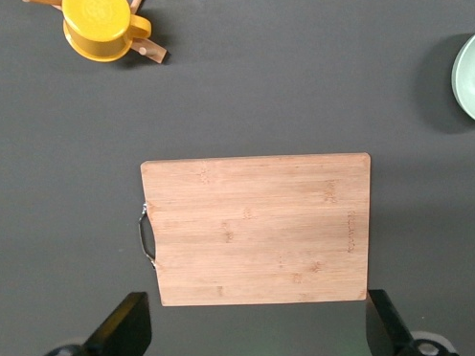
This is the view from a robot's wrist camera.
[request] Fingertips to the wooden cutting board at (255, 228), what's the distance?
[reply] 398 millimetres.
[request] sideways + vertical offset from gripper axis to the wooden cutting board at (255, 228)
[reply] 32 millimetres to the left, 54 millimetres down.
